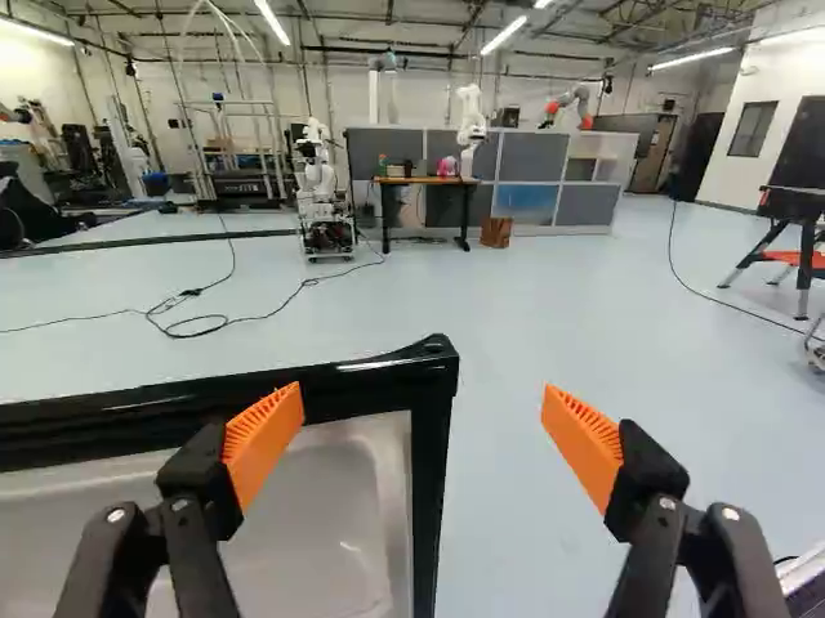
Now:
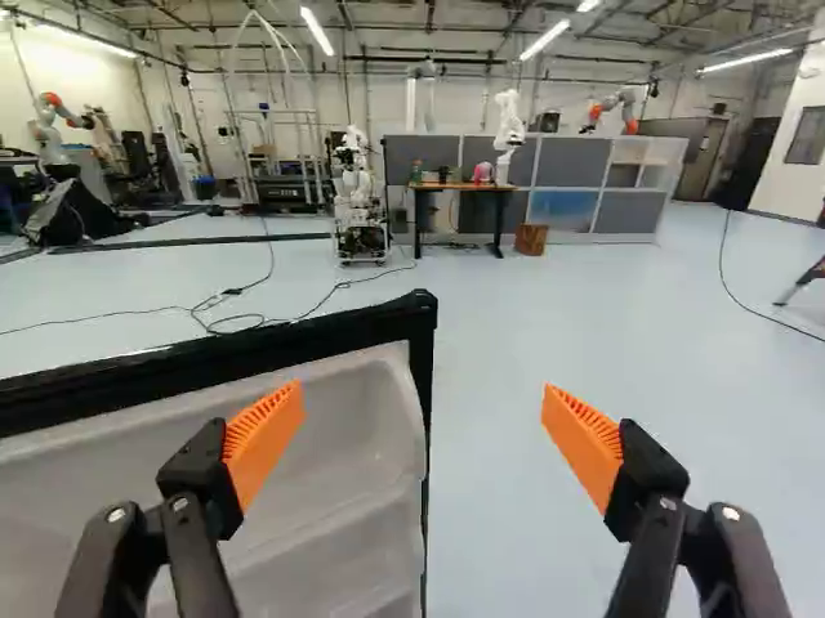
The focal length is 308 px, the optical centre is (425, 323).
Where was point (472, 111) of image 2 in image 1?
[435, 105]
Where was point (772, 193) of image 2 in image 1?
[717, 184]
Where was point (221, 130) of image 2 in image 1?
[171, 122]
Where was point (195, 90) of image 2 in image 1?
[141, 80]
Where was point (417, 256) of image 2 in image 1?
[385, 251]
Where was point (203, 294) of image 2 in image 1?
[158, 296]
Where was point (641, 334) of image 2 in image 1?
[599, 319]
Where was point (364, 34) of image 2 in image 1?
[322, 23]
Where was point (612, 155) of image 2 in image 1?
[570, 149]
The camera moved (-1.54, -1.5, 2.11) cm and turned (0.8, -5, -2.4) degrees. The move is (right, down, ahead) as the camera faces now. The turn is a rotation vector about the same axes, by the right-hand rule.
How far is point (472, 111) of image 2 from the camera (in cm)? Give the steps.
Match in image 1: (435, 105)
Lens distortion: small
Corrected for the turn = (435, 105) rotated by (-0.8, 5, 2.4) degrees = (471, 111)
Shift in x = 471 − 472 = -1 px, too small to triangulate
Depth ≈ 689.6 cm
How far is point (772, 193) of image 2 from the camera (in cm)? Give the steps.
Match in image 1: (717, 184)
Lens distortion: too large to triangulate
Depth ≈ 612.7 cm
